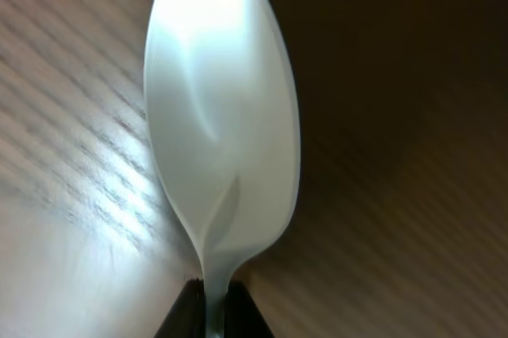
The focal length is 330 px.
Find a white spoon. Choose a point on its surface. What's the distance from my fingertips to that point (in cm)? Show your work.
Where the fingertips would meet: pixel (207, 298), depth ≈ 9.5 cm
White spoon: pixel (219, 82), depth ≈ 8.2 cm
Forward = object depth - fingertip depth = 8.2 - 9.5 = -1.3 cm
Right of the fingertips ≈ 0.3 cm
Down from the fingertips ≈ -5.9 cm
Distance = √(forward² + right² + down²) = √((-1.3)² + 0.3² + (-5.9)²) = 6.0 cm
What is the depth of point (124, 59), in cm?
8.8
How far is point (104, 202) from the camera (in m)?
0.105
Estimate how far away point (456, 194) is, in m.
0.101
